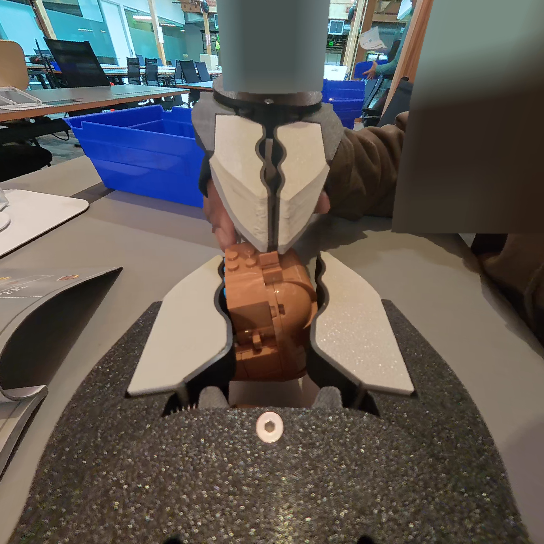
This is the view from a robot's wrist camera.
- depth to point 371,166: 271 mm
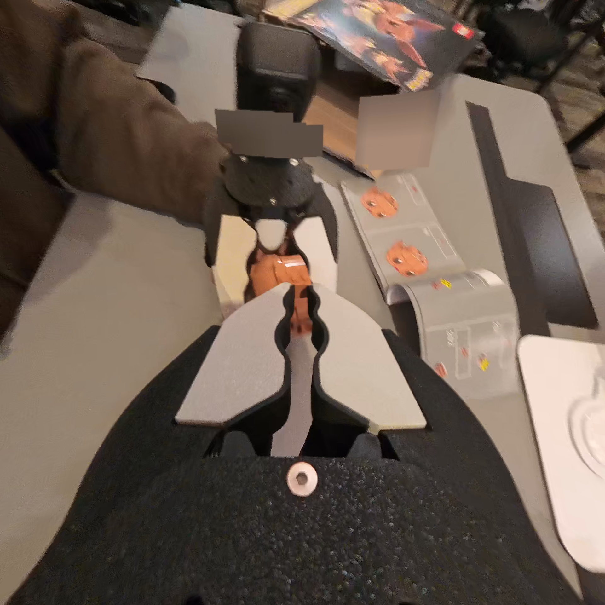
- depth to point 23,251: 249 mm
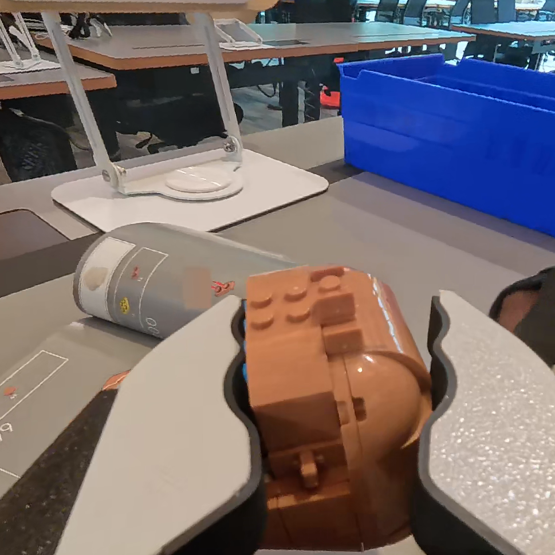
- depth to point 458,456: 70 mm
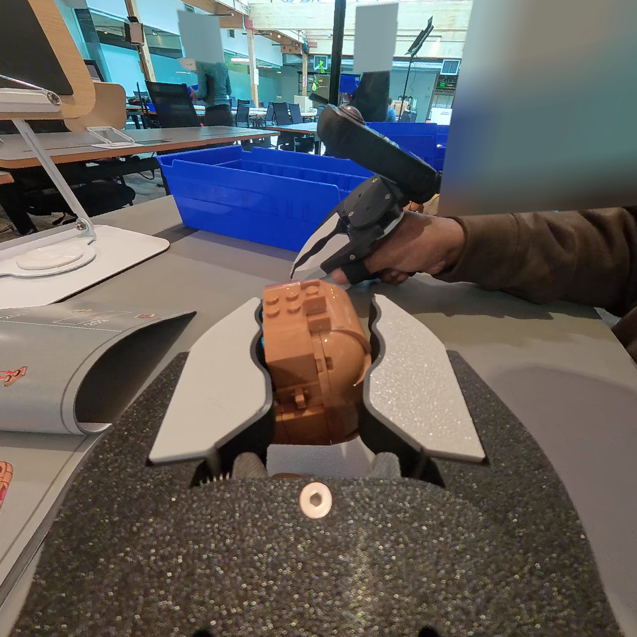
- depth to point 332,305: 106 mm
